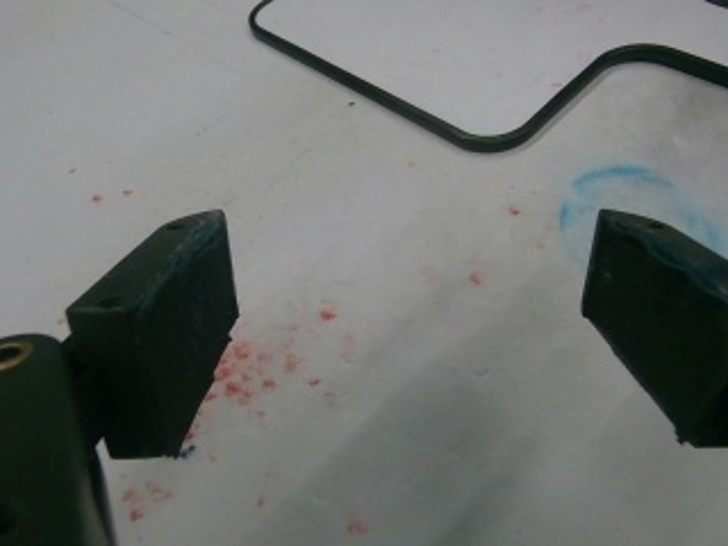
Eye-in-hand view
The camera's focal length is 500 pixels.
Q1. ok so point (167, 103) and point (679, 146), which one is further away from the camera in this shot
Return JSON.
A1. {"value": "point (167, 103)"}

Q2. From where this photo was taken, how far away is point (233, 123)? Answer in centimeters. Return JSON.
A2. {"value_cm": 20.6}

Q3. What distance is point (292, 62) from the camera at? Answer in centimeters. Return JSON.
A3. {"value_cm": 22.3}

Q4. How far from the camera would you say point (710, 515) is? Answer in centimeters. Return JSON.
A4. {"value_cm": 10.5}

